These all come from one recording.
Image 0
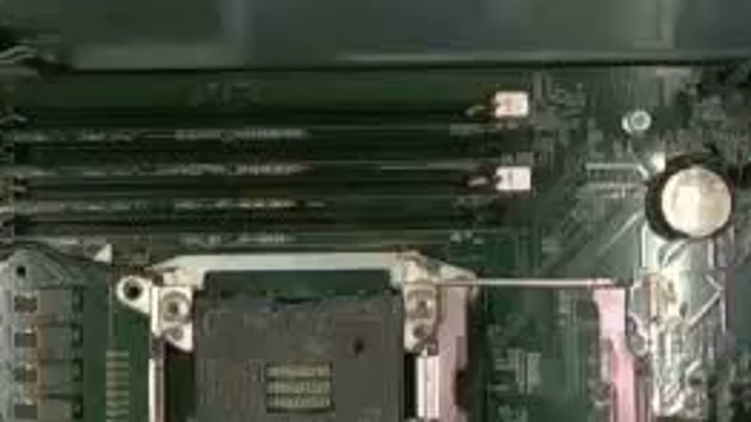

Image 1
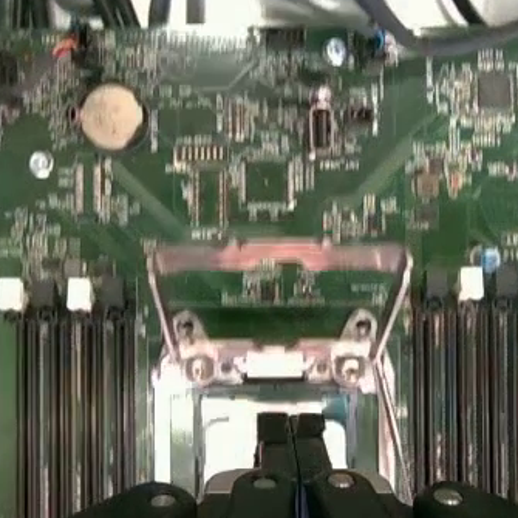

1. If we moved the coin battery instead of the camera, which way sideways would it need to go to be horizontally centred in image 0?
Left.
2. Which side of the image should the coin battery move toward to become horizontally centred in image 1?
Right.
